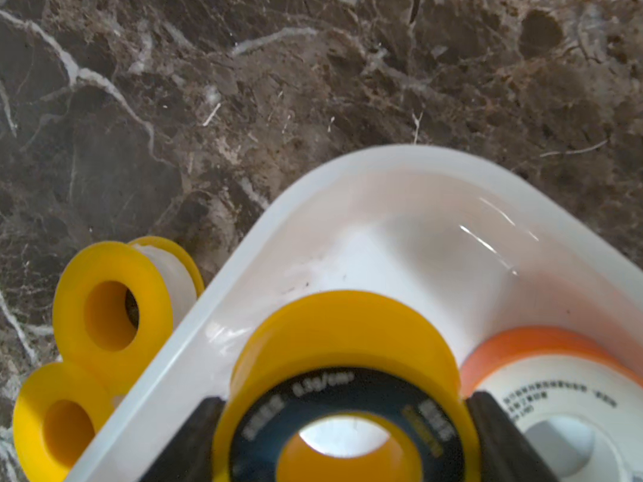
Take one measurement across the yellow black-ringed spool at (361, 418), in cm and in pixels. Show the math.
Physical span ≈ 4.7 cm
Edges: (220, 418), (470, 418)
Span in pixels = 470 - 220 = 250 px
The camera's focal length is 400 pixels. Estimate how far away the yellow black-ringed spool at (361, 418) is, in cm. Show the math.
Depth = focal length × physical span / span in pixels = 400 × 4.7 / 250 = 7.5 cm
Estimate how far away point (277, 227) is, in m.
0.106
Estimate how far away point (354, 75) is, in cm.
17.0
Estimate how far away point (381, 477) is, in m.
0.086
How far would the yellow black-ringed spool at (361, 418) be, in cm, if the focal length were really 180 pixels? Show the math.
Depth = focal length × physical span / span in pixels = 180 × 4.7 / 250 = 3.4 cm
